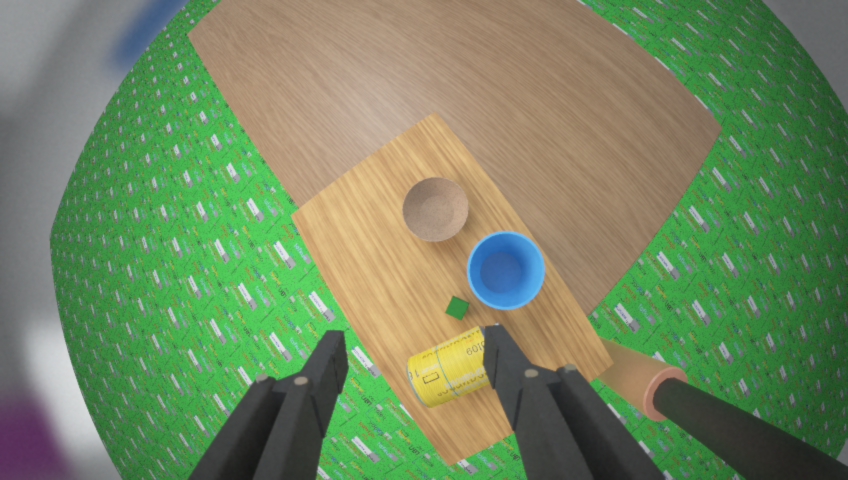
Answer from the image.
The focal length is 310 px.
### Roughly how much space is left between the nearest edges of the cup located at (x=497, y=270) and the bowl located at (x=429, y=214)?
0.04 m

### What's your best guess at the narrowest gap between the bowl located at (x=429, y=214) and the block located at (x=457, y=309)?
0.07 m

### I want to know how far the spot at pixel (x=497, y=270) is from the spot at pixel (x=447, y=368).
0.15 m

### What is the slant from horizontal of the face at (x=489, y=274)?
0°

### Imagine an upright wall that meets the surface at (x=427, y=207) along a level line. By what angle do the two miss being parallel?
89°

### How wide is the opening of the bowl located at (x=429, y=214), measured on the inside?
0.09 m

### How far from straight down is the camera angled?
12°

